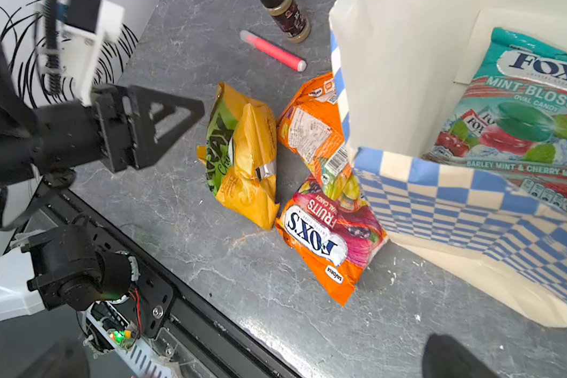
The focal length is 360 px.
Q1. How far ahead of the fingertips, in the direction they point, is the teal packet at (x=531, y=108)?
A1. Roughly 26.0 centimetres.

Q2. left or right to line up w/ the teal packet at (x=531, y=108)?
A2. Right.

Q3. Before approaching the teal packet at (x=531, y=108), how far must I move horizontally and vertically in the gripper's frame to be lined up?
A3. Right by 27.1 centimetres / down by 3.7 centimetres.

